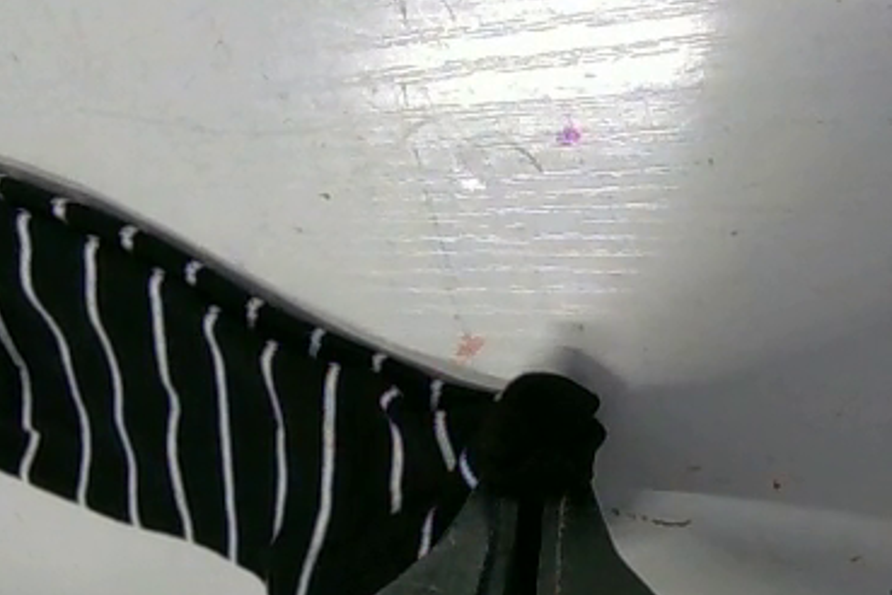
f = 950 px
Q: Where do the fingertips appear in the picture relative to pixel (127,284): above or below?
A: Below
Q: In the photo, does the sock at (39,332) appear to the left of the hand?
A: Yes
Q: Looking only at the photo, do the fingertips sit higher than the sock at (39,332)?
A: No
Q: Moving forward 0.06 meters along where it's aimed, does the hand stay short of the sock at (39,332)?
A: No
